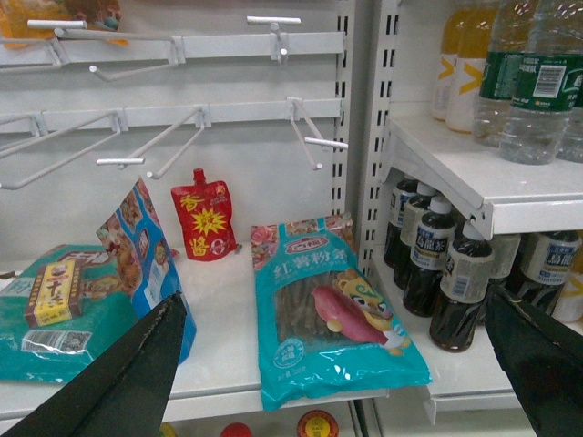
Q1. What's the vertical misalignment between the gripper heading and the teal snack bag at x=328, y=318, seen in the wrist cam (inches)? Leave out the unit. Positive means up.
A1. -11.3

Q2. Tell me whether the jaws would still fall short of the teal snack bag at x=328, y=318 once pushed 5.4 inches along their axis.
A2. yep

